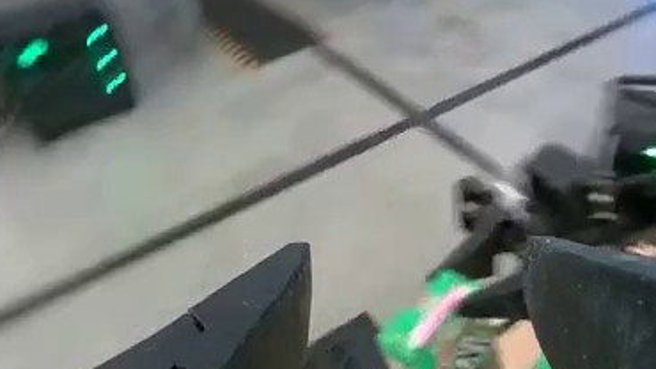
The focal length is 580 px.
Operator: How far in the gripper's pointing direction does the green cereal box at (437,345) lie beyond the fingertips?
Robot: 225 millimetres
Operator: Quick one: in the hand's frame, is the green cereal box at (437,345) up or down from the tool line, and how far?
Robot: down 189 millimetres
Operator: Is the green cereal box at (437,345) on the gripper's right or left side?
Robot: right
